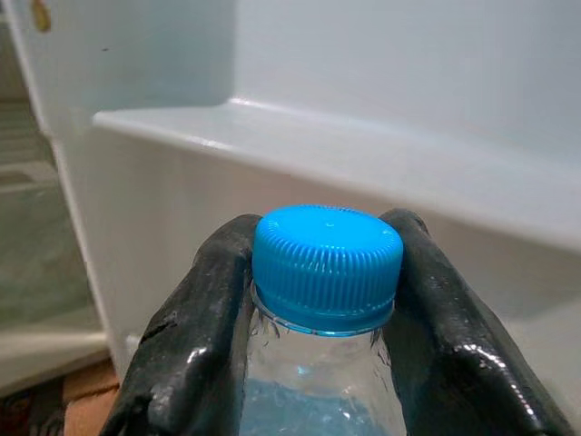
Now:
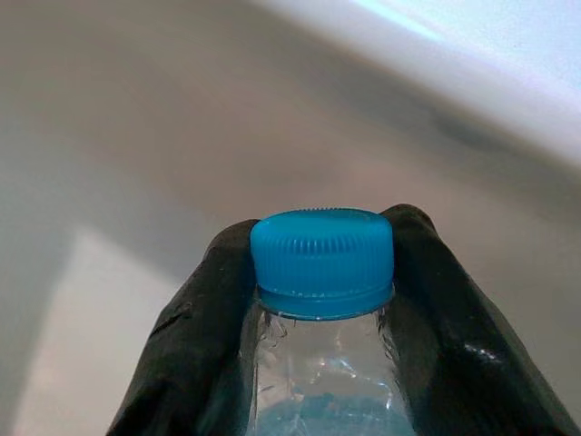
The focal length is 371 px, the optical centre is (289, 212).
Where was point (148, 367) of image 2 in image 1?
on the gripper
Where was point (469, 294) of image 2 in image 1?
on the gripper
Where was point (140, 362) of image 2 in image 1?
on the gripper
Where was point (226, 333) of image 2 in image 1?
on the gripper
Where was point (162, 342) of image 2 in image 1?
on the gripper
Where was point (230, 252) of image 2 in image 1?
on the gripper
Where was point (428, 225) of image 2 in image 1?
on the gripper
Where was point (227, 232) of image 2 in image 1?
on the gripper
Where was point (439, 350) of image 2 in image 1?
on the gripper
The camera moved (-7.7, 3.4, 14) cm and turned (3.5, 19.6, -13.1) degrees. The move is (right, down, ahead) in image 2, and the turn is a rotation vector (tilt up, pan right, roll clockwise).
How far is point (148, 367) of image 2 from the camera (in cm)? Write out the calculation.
Match in image 1: it moves with the camera, so can't triangulate
Depth by eye ≈ 5.7 cm
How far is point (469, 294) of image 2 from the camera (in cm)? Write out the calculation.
Match in image 1: it moves with the camera, so can't triangulate
Depth by eye ≈ 6.4 cm
